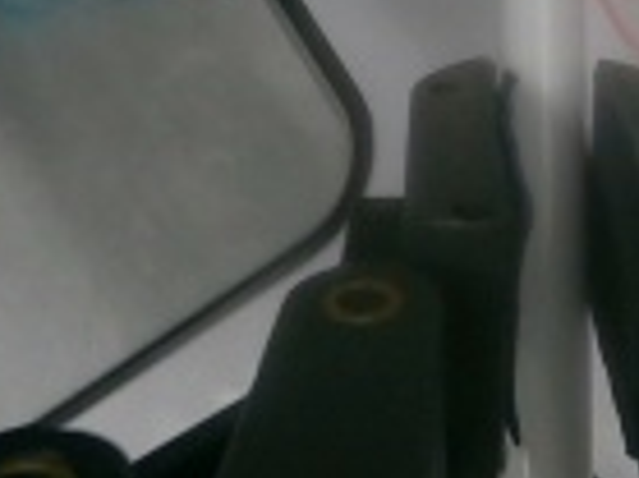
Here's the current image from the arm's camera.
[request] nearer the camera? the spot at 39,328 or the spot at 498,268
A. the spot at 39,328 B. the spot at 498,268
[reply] B
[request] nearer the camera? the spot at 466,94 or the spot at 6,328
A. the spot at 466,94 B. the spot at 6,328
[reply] A
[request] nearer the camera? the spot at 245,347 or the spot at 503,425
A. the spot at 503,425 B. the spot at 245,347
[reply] A
